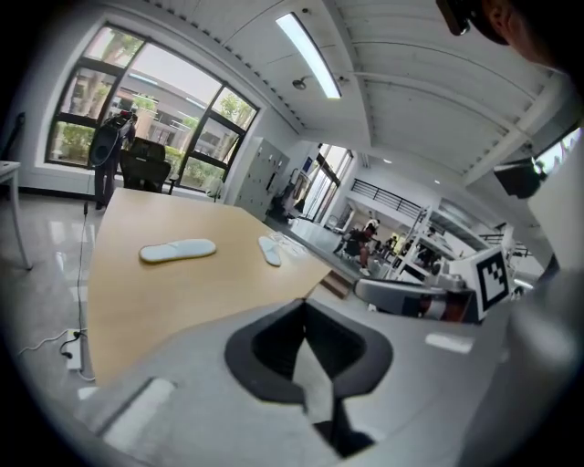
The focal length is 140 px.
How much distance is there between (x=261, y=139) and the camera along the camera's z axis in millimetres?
2195

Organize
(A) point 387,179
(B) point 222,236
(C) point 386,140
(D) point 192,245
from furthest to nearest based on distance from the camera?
(A) point 387,179
(C) point 386,140
(B) point 222,236
(D) point 192,245

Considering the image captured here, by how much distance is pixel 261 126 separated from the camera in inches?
93.86

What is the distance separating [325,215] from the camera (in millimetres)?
5733

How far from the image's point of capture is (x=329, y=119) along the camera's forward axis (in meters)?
2.278

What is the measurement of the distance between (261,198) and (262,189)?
20.3 centimetres

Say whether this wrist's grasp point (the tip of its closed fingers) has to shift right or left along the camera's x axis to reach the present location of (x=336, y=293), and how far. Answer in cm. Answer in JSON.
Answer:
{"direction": "right", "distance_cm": 58.2}

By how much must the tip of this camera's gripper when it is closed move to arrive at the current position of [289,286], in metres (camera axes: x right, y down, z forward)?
(-0.037, 0.155, 0.381)

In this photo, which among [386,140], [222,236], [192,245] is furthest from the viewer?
[386,140]

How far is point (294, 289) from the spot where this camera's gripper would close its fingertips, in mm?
412

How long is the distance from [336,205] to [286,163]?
125.93 inches

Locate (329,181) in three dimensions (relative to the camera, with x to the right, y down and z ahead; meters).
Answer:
(1.318, -2.020, 5.341)

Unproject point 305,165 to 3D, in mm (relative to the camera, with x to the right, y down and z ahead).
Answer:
(236, -2028, 3976)

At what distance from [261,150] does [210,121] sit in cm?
112.2

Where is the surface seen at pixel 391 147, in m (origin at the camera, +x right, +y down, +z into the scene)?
(1.801, -1.610, 2.074)

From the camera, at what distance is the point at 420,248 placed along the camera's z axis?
1.613 metres

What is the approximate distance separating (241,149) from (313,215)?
3823 mm

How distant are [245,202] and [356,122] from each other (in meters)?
2.568

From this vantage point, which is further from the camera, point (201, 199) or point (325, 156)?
point (325, 156)

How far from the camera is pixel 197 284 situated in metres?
0.299

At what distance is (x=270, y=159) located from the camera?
2518 millimetres

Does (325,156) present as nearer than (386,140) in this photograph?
No

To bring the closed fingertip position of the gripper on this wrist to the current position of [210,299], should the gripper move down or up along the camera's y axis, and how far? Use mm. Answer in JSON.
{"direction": "down", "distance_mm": 113}

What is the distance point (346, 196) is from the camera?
5.448m

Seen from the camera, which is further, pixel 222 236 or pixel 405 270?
pixel 405 270

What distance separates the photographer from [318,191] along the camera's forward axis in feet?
17.419

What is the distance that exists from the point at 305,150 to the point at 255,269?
4.076 metres
